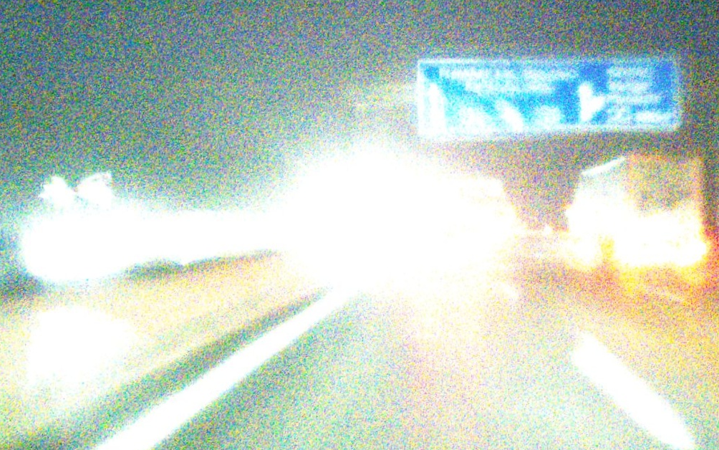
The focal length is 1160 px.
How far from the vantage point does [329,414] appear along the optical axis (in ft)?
32.0

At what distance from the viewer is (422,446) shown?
8.48m

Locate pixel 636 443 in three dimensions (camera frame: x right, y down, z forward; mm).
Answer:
(2022, 1523, 8323)

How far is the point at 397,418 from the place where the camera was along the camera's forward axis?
954 cm

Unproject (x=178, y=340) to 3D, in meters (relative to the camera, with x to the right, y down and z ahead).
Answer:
(-2.17, 1.32, 14.22)

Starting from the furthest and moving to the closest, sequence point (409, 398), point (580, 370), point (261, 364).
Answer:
point (261, 364) > point (580, 370) > point (409, 398)

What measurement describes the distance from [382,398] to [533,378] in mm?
2316

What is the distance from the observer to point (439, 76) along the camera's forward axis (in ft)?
189

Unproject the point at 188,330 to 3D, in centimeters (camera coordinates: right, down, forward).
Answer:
(-214, 127, 1487)

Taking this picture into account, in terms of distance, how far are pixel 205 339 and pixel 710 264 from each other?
26816mm

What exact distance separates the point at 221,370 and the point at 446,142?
150 ft

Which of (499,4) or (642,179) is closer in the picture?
(642,179)

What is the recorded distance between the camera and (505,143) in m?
57.4

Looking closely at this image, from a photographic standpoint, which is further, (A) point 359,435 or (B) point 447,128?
(B) point 447,128

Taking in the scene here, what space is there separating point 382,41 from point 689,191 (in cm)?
2295

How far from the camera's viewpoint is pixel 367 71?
190ft

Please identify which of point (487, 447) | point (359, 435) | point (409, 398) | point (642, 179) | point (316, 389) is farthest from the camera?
point (642, 179)

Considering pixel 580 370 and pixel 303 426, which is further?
pixel 580 370

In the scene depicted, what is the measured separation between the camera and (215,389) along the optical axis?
11405mm

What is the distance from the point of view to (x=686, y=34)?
5625 centimetres

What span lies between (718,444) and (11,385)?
5.36 m

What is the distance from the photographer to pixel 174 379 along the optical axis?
12.3 metres

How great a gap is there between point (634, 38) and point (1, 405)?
5172 cm
